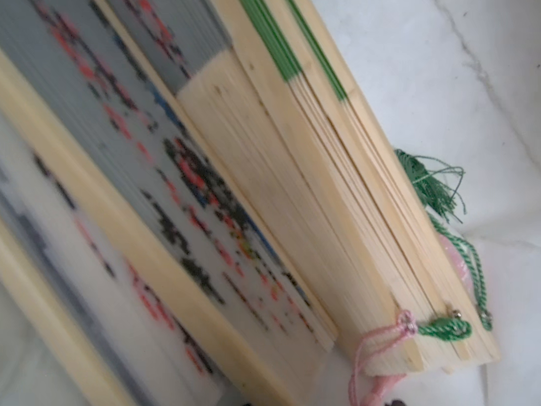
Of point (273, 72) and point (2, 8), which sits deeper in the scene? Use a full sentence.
Between point (273, 72) and point (2, 8), the greater distance from the camera belongs to point (273, 72).
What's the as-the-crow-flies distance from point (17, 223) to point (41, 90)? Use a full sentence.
The straight-line distance between point (17, 223) and point (41, 90) is 2.3 cm.
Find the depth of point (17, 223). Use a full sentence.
Point (17, 223) is at a depth of 6.6 cm.
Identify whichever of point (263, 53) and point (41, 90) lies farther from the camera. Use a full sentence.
In terms of distance to the camera, between point (263, 53) and point (41, 90) the larger belongs to point (263, 53).
